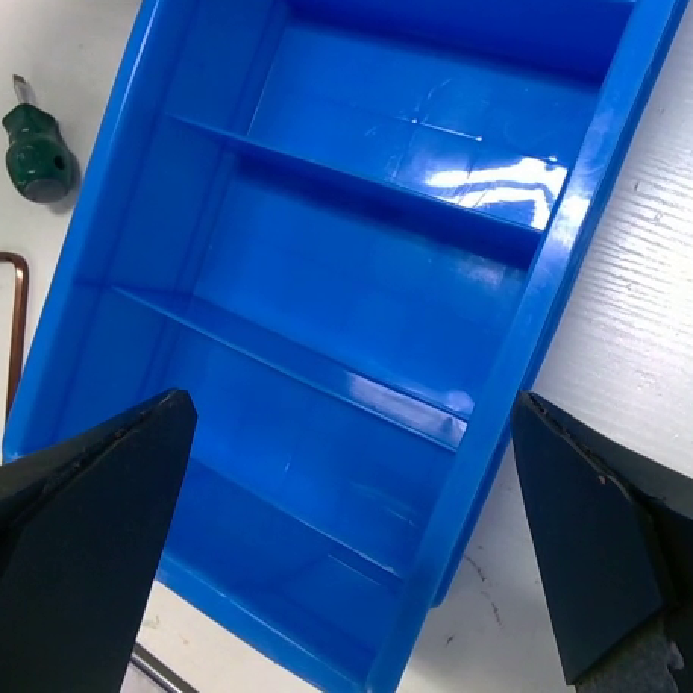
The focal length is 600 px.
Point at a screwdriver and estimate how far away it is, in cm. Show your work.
Pixel: (40, 163)
Edge pixels: (6, 152), (58, 127)
Span in pixels = √((58 - 6)² + (152 - 127)²) = 58 px
Actual span ≈ 3.5 cm
Distance = focal length · actual span / span in pixels = 600 · 3.5 / 58 = 36.2 cm
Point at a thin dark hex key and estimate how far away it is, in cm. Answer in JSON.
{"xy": [0, 257], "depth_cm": 38.3}
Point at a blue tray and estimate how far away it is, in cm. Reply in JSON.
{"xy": [326, 85], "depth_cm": 29.9}
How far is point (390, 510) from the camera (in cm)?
28.0
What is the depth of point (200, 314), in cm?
28.4
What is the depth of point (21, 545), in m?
0.078
